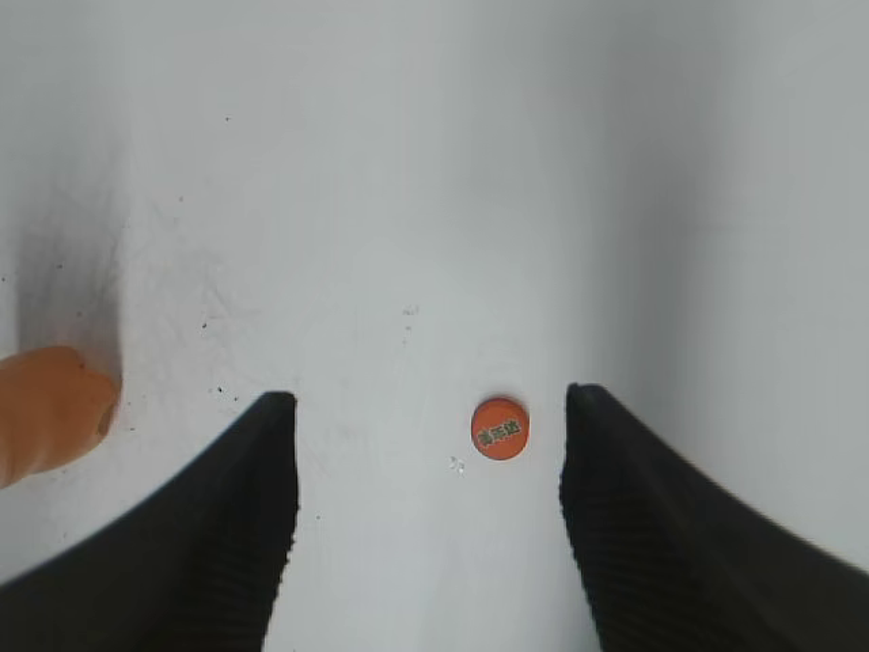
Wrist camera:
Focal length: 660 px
How far off are the gripper fingertips from the bottle? A rough figure will do. ~27cm.
